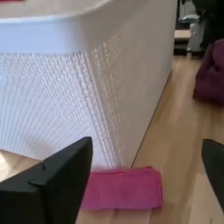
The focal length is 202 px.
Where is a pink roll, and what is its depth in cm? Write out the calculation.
Position in the image: (121, 186)
Opposite edges: (121, 168), (122, 208)
Apparent size = sqrt((122 - 121)**2 + (208 - 168)**2) = 40 px
Physical size ~ 4.6 cm
Depth = focal length * physical size / apparent size = 202 * 4.6 / 40 = 23.2 cm
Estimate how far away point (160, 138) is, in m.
0.335
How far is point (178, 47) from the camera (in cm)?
55.1
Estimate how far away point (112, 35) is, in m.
0.163
